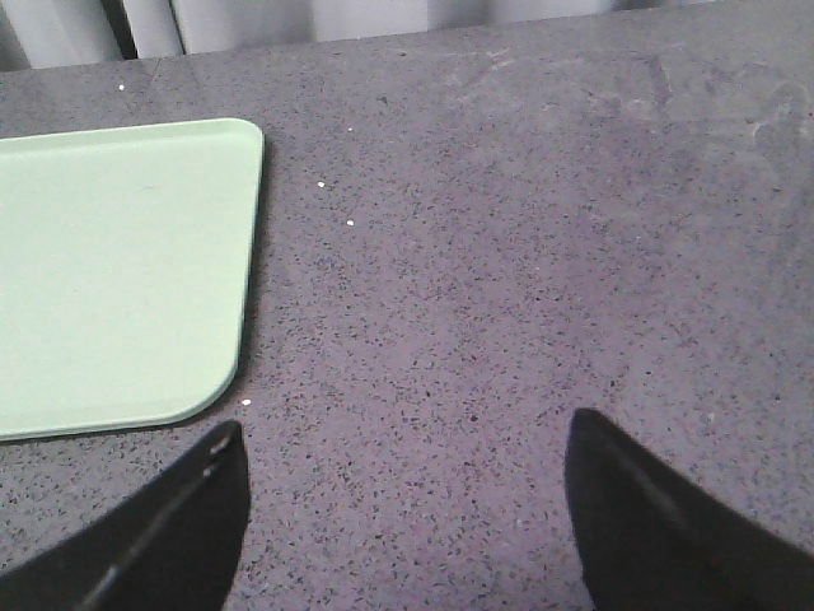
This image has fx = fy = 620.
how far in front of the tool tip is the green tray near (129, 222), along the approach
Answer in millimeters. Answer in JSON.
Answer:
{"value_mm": 313}
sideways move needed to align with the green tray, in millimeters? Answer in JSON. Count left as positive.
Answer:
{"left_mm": 189}
